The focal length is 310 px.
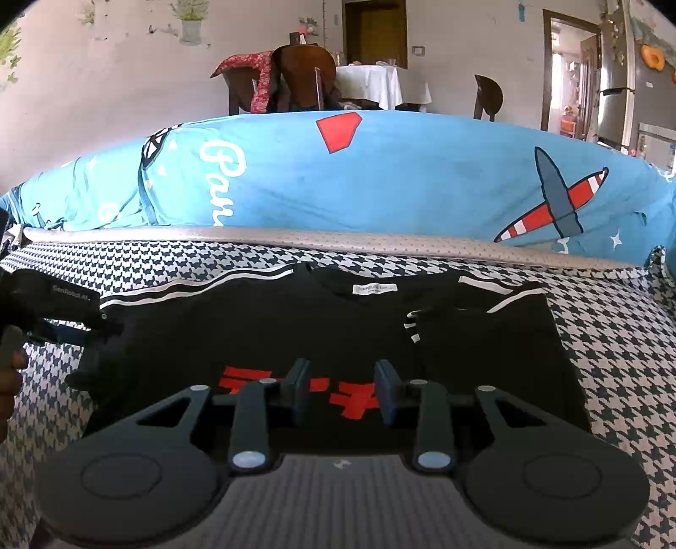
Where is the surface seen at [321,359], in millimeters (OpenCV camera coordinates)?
(-15, 52, 244)

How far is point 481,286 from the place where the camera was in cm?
29.5

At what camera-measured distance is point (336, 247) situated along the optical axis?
1.278ft

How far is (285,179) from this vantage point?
0.41 meters

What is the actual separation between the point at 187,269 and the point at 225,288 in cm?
9.5

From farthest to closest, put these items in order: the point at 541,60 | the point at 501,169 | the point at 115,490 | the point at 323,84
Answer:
1. the point at 541,60
2. the point at 323,84
3. the point at 501,169
4. the point at 115,490

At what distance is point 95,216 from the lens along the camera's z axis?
0.49m

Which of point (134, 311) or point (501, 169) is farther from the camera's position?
point (501, 169)

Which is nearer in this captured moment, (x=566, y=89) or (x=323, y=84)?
(x=323, y=84)

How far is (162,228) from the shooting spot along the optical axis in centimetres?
45.0

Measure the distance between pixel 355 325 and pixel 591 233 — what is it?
0.36 m

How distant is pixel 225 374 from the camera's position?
0.780ft

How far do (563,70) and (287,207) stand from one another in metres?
4.19

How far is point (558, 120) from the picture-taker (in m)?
2.71

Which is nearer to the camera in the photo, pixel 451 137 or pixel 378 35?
pixel 451 137

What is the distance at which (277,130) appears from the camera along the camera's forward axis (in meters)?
0.39

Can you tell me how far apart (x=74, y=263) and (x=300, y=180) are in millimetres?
437

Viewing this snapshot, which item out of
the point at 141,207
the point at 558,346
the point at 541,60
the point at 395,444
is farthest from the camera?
the point at 541,60

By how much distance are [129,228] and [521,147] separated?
2.101 feet

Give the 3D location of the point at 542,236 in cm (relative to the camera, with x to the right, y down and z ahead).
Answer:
(26.8, -7.6, 35.1)

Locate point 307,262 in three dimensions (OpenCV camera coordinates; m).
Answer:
(-0.036, -0.033, 0.340)

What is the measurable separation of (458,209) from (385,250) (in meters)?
0.11

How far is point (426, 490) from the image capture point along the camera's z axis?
4.8 cm
